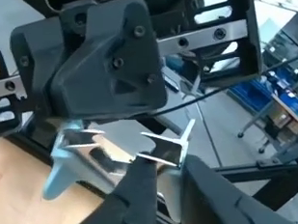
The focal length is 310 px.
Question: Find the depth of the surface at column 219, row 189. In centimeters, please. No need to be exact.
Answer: 8

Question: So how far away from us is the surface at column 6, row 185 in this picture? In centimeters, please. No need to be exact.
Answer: 40

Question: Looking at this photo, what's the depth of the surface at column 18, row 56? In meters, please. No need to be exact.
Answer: 0.16

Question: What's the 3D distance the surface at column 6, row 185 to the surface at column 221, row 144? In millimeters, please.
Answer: 4219

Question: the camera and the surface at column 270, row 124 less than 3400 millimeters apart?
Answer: No.

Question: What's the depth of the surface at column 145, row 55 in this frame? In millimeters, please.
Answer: 159

